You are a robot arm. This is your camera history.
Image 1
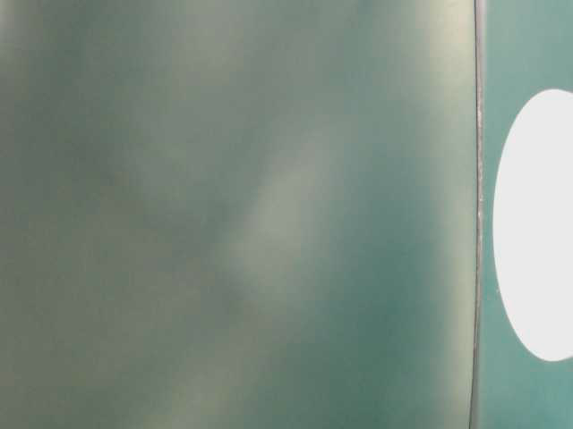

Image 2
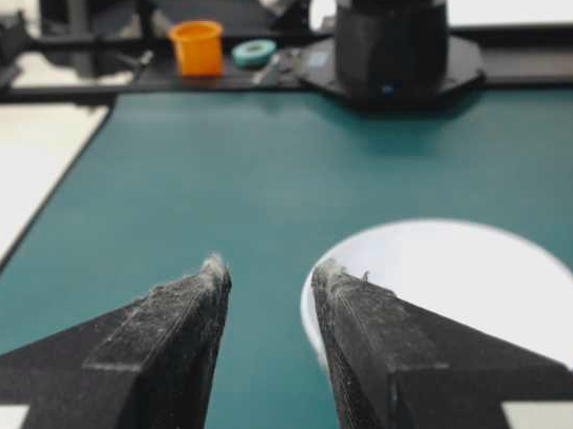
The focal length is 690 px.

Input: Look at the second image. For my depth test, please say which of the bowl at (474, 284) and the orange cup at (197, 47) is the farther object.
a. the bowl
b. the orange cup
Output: b
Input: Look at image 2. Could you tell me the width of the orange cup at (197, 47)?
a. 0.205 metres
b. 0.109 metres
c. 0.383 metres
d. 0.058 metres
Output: d
